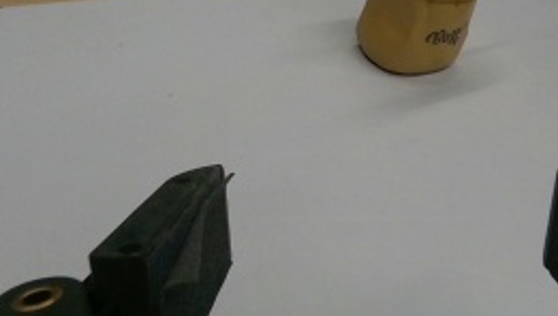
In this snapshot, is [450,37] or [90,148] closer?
[90,148]

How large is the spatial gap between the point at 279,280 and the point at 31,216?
0.369 ft

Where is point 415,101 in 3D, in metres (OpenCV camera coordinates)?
(0.098, -0.040, 0.322)

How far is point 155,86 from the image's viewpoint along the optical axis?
1.000ft

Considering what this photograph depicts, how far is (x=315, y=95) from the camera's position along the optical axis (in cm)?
31.6

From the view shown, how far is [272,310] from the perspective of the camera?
0.19 metres

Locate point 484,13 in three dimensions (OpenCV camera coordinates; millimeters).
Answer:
(213, -150, 462)

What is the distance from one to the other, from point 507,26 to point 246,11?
26.0 centimetres

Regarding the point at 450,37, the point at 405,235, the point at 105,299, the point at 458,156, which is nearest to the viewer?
the point at 105,299

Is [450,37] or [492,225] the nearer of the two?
[492,225]

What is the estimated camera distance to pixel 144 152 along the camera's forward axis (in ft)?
0.84

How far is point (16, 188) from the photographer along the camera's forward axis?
0.23 meters

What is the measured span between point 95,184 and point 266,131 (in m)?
0.10

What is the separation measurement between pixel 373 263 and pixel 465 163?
106 mm

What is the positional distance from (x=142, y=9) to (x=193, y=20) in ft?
0.13

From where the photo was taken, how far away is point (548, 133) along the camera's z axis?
31.0 centimetres

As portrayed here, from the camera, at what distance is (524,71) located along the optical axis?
1.237ft

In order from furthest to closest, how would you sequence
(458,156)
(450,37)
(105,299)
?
(450,37) → (458,156) → (105,299)

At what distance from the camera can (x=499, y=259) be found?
21.9 centimetres

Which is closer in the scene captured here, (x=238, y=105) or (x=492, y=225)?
(x=492, y=225)

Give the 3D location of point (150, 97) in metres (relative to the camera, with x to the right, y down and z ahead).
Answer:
(-0.076, -0.037, 0.295)

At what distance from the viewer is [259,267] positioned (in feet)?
0.68
